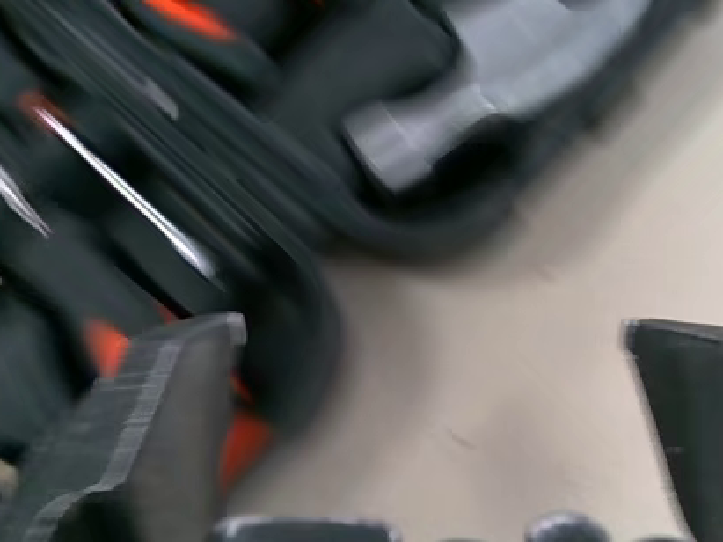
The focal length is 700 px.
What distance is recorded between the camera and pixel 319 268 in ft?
0.560

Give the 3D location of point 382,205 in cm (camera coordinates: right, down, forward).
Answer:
(0.5, -1.6, 17.4)

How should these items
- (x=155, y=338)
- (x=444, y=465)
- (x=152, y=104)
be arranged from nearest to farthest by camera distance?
(x=155, y=338), (x=444, y=465), (x=152, y=104)

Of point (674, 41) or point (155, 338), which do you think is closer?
point (155, 338)

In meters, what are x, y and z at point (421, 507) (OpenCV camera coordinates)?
(0.013, 0.053, 0.152)

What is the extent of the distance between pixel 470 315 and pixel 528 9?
80mm

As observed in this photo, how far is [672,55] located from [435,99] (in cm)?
6.4

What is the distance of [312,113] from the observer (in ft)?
0.591

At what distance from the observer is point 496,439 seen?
0.153 meters

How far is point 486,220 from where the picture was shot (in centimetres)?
17.2

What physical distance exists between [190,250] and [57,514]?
122 mm

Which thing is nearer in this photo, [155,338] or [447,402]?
[155,338]

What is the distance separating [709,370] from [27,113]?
20.2 cm

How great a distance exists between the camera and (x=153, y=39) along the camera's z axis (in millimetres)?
211

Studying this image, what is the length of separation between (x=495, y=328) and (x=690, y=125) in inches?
2.78

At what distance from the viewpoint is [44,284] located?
0.186 metres

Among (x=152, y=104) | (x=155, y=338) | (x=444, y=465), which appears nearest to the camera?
(x=155, y=338)

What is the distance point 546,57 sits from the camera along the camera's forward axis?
0.576 ft

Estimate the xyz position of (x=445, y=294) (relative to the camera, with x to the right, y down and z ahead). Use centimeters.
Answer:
(2.1, 0.6, 17.1)

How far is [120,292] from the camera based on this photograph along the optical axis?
175mm

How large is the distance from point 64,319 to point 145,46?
0.084m

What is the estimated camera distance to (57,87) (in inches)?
8.49

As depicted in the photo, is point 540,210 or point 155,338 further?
point 540,210
